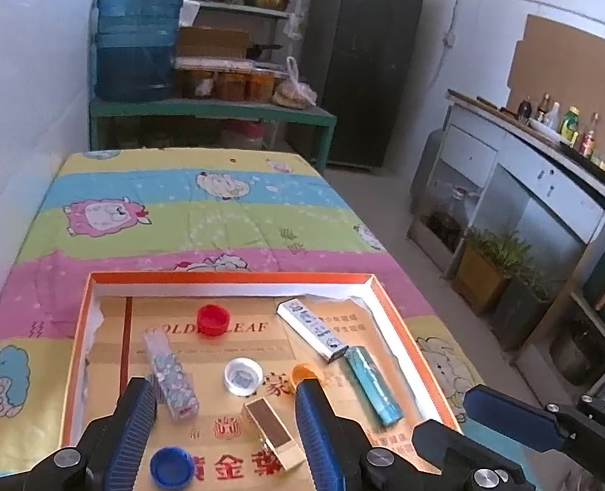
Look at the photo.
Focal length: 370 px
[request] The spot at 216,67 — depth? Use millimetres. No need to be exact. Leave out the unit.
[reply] 1065
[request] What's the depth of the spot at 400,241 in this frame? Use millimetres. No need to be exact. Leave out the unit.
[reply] 1755
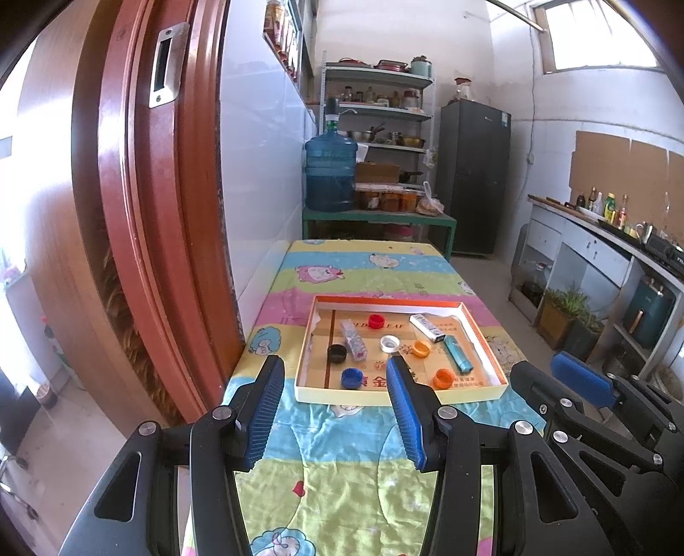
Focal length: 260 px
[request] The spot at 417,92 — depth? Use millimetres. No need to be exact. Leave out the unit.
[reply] 1972
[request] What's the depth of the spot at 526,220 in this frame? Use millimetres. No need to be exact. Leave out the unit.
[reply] 1895
